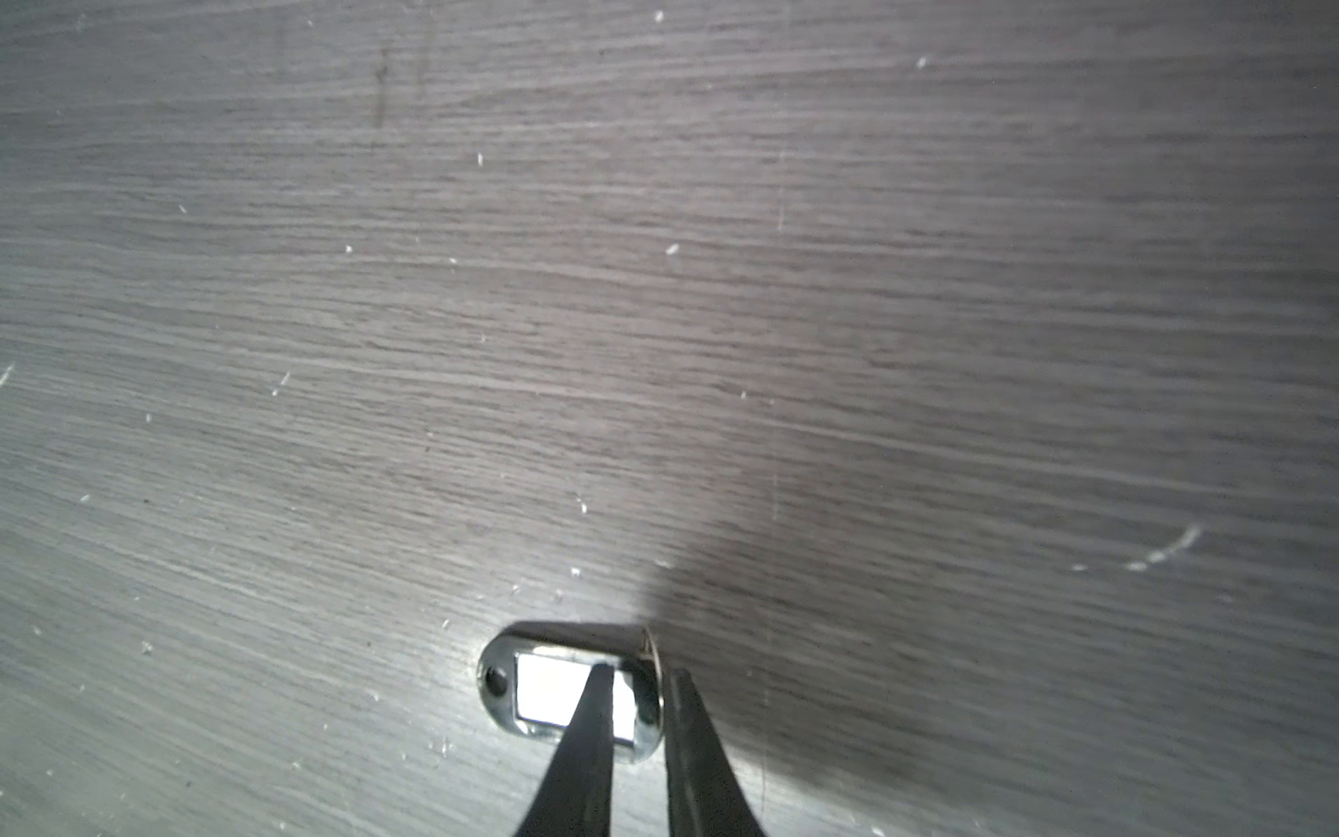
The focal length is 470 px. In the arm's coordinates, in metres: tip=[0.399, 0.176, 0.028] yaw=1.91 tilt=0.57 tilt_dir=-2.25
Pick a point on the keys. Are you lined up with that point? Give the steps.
Keys: pixel (558, 689)
Going straight down, the gripper lands at: (647, 668)
Gap right in the picture ≈ -0.022 m
Gap up in the picture ≈ -0.007 m
Picture right, in the arm's axes = (cos(yaw), sin(yaw)) = (cos(1.91), sin(1.91)) = (-0.333, 0.943)
Picture up, in the arm's axes = (-sin(yaw), cos(yaw)) = (-0.943, -0.333)
Move = gap right · picture right + gap up · picture up = -0.022 · (-0.333, 0.943) + (-0.007) · (-0.943, -0.333) = (0.014, -0.018) m
New position = tip + move = (0.399, 0.176) + (0.014, -0.018) = (0.413, 0.158) m
Distance to move = √(0.014² + (-0.018)²) = 0.023 m
Lined up (within 0.02 m)? 0.023 ≥ 0.02, so no
